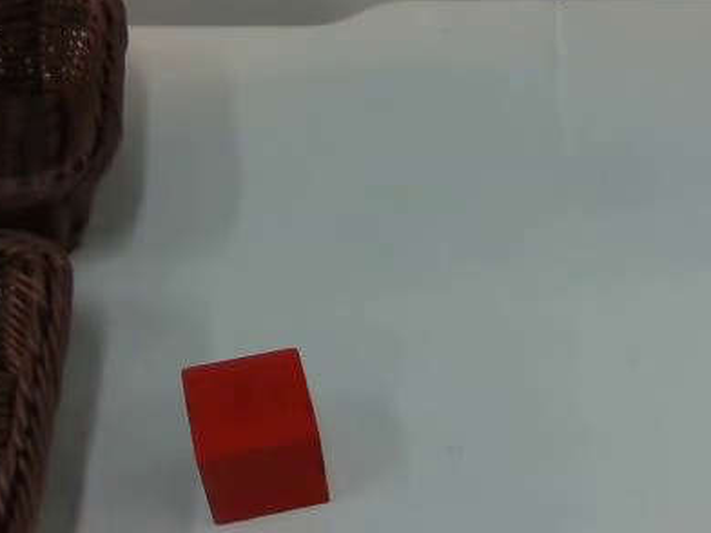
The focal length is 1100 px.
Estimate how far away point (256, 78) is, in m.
0.672
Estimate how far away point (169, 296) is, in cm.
55.2
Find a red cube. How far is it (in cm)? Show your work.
Position in the image: (256, 434)
Edge pixels: (240, 358), (271, 513)
Size in pixels = sqrt((271 - 240)^2 + (513 - 358)^2) = 158 px
Real size ≈ 6.6 cm
Distance from the camera = focal length * real size / size in pixels = 1100 * 6.6 / 158 = 45.9 cm
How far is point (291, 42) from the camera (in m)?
0.698
